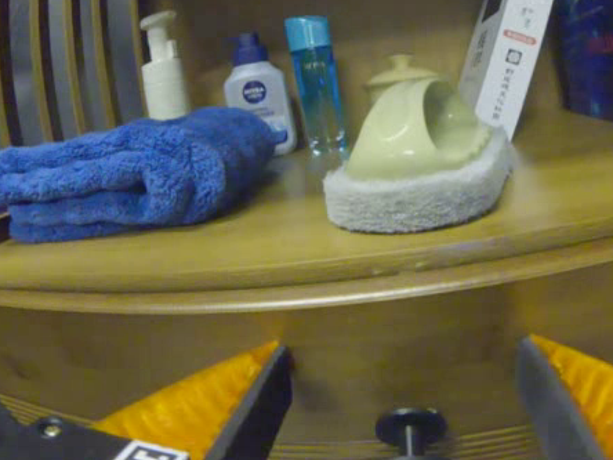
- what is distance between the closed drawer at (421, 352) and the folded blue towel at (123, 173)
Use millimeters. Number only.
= 169
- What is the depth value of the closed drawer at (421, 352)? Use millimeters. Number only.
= 148
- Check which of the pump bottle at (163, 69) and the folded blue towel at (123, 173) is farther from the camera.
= pump bottle
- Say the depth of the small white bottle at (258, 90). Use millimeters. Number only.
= 408
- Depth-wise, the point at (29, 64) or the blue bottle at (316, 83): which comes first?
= point at (29, 64)
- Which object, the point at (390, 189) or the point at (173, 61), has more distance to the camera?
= point at (173, 61)
